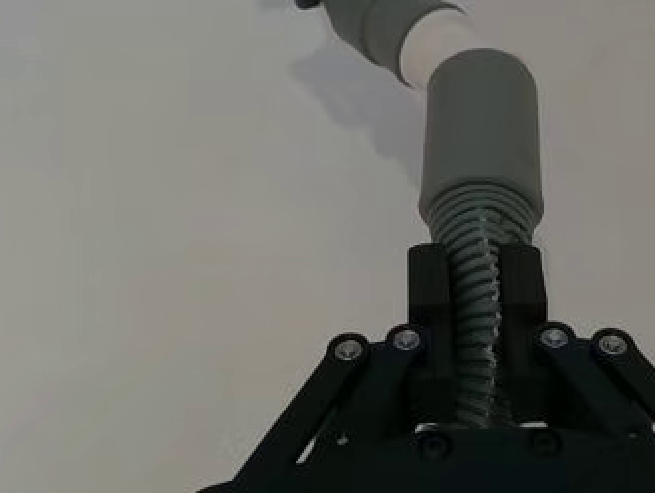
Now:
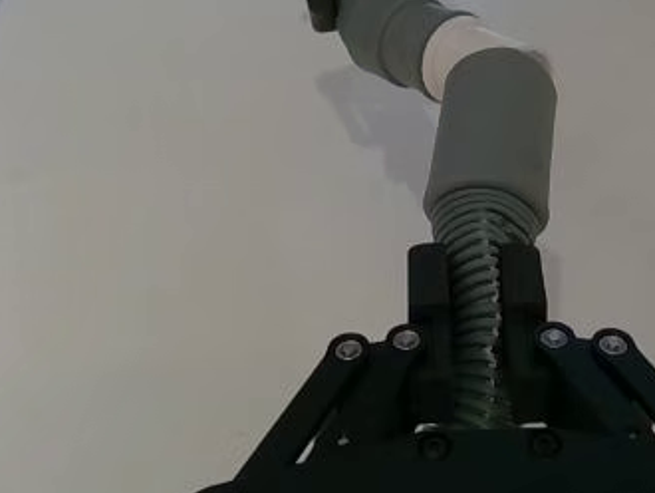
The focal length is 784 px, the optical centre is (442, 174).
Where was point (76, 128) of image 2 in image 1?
[3, 131]
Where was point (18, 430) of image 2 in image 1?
out of view
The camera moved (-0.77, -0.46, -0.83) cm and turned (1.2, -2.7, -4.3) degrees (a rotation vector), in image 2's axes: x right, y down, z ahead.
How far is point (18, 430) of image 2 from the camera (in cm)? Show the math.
Same point in image 1: out of view, so can't triangulate
Depth by eye ≈ 27.3 cm
